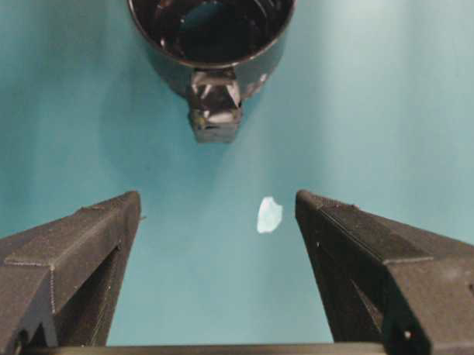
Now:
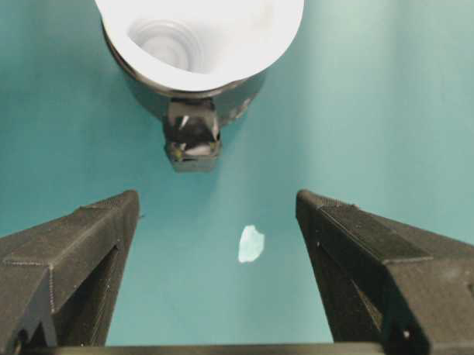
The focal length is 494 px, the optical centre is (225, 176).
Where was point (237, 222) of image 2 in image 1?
[256, 192]
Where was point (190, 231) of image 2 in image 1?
[210, 202]
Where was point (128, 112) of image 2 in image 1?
[149, 87]
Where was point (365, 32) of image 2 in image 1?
[380, 8]
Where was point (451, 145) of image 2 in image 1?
[465, 118]
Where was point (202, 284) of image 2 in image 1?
[222, 253]
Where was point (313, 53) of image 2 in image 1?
[330, 29]
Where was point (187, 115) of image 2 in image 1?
[209, 84]
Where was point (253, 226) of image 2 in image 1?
[271, 198]
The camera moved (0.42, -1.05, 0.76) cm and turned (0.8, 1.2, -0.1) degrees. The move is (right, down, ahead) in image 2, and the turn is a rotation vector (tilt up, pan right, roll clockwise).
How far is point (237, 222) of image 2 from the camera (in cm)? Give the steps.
Same point in image 1: (256, 192)
Lens distortion: small
With the camera's turn undone = (256, 192) rotated by (-0.8, -1.2, 0.1) degrees = (246, 199)
Parallax in y = 199 - 222 = -23 px
Pixels from centre = 199 - 176 = 23 px
Depth = (focal length * move down - pixels from centre * move ahead) / parallax = (494 * (-1.05) - 23 * 0.76) / (-23) = (-518.7 - 17.48) / (-23) = -536.18 / (-23) = 23.3 cm
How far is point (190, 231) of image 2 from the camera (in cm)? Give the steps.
Same point in image 1: (210, 202)
Lens distortion: small
With the camera's turn undone = (210, 202) rotated by (-0.8, -1.2, 0.1) degrees = (200, 209)
Parallax in y = 209 - 231 = -22 px
Pixels from centre = 209 - 176 = 33 px
Depth = (focal length * move down - pixels from centre * move ahead) / parallax = (494 * (-1.05) - 33 * 0.76) / (-22) = (-518.7 - 25.08) / (-22) = -543.78 / (-22) = 24.7 cm
